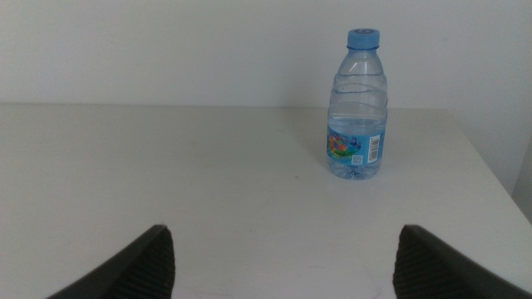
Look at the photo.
Q1. Ignore everything else; how wide is the blue cap @ (362,37)?
a: 0.072m
b: 0.046m
c: 0.030m
A1. c

